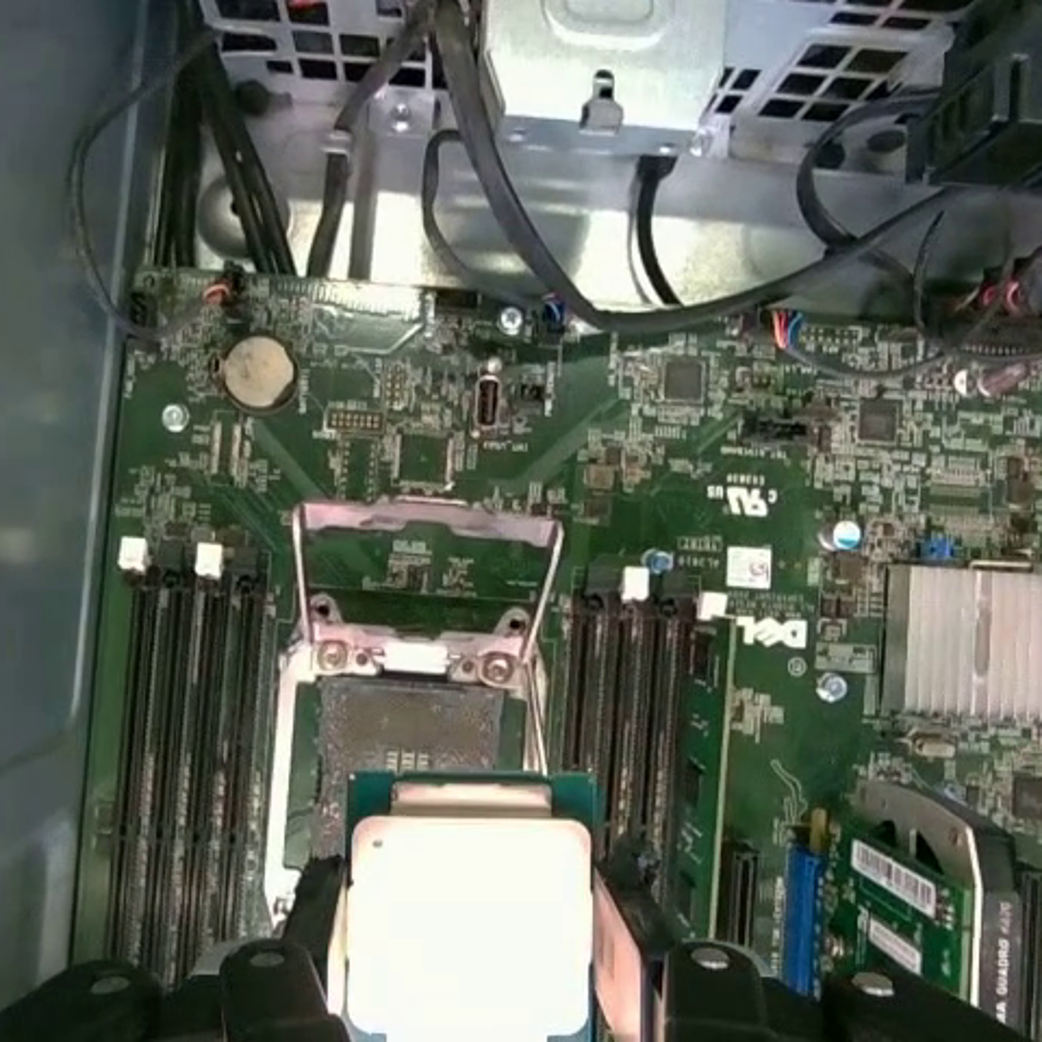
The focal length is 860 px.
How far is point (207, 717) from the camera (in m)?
0.24
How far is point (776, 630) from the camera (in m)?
0.25
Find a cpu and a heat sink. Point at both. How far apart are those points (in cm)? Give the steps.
Cpu: at (465, 932), depth ≈ 14.9 cm
Heat sink: at (971, 639), depth ≈ 23.6 cm
Gap in the image plane ≈ 15.0 cm
Depth gap = 23.6 − 14.9 = 8.7 cm
Distance = √(gap in the image plane² + depth gap²) = √(15.0² + 8.7²) = 17.3 cm
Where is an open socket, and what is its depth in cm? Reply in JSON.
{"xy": [413, 750], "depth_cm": 24.4}
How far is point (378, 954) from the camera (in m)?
0.15
